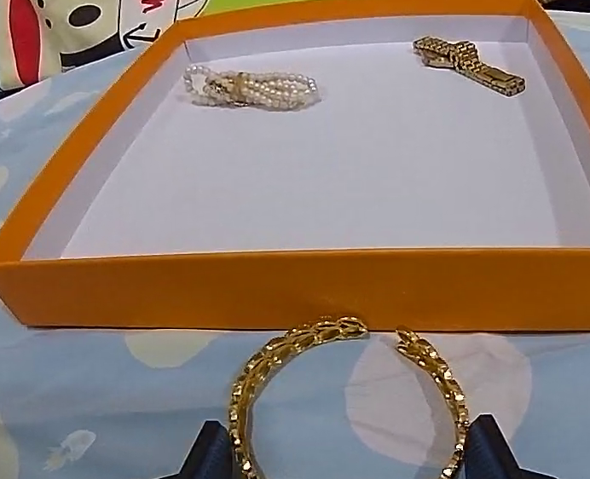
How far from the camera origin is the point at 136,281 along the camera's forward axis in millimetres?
144

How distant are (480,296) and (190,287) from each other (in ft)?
0.250

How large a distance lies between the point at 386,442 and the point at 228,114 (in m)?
0.181

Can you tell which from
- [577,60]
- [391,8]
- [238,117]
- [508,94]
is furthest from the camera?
[391,8]

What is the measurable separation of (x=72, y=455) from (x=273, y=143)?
0.148 m

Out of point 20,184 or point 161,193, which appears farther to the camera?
point 20,184

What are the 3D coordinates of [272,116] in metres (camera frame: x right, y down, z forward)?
(-0.011, -0.058, 0.244)

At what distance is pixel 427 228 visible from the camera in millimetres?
169

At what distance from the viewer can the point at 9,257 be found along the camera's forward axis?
0.167 m

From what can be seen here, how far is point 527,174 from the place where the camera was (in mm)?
181

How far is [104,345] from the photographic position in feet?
0.525

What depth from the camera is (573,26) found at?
0.276m

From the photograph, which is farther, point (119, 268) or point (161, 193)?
point (161, 193)

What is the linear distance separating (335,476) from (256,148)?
147mm

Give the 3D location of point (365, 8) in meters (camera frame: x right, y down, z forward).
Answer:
(0.036, -0.130, 0.276)

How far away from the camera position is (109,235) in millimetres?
201

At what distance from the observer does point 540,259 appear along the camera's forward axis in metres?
0.113
